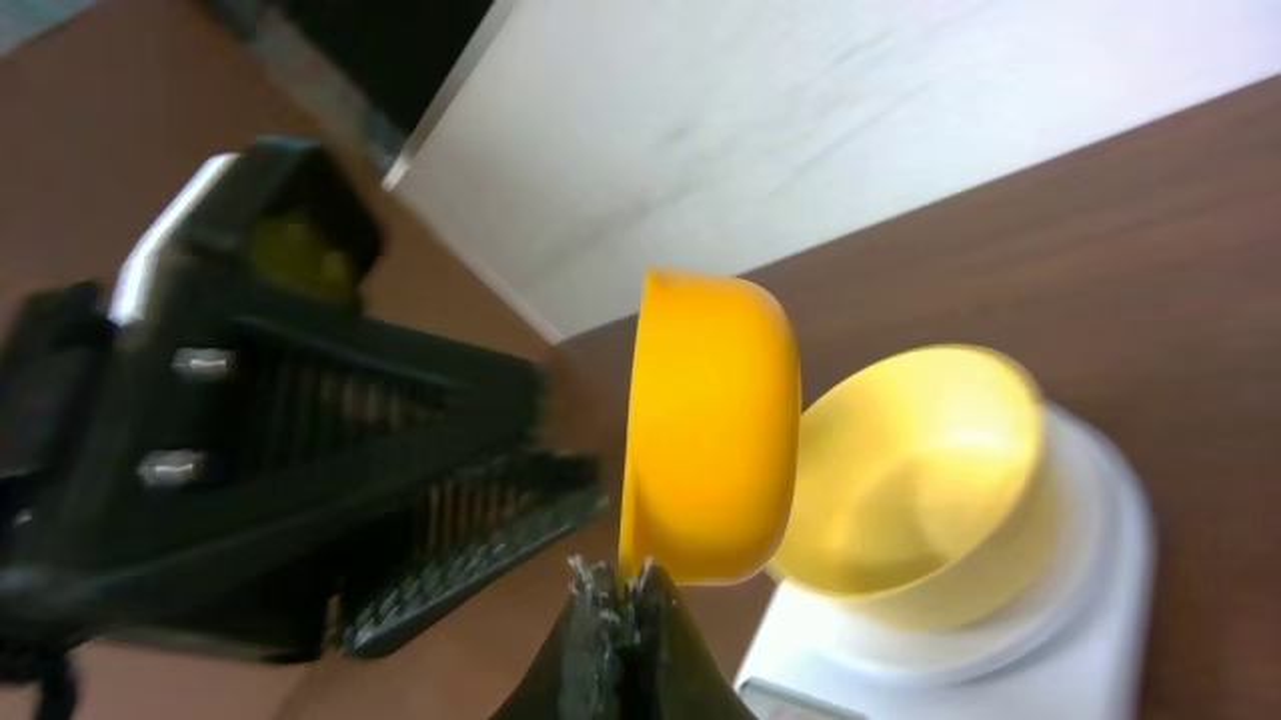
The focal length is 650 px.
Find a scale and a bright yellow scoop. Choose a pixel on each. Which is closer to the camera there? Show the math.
Scale: at (1043, 663), depth ~ 21.9 cm
Bright yellow scoop: at (709, 471), depth ~ 10.7 cm
Comparison: 10.7 < 21.9
Closer to the camera: bright yellow scoop
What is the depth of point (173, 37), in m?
0.88
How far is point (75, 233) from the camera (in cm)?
78.2
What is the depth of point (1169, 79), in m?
0.40
